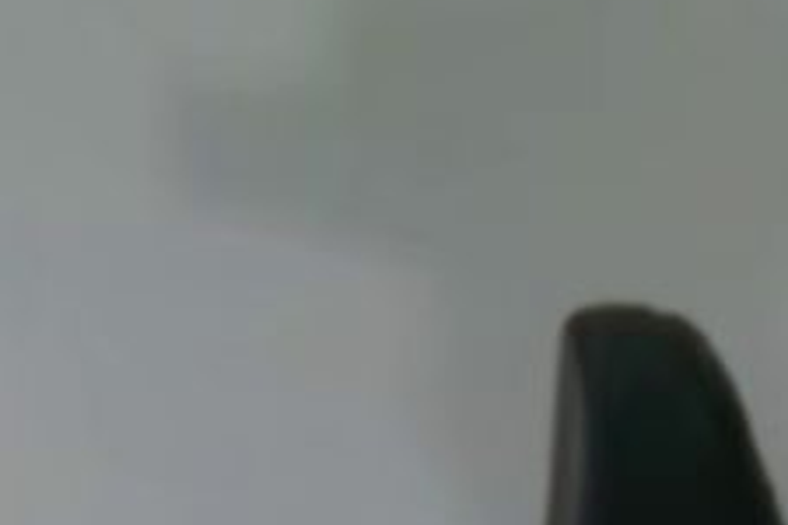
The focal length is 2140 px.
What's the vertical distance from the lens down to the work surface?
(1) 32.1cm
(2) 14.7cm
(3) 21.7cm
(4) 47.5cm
4
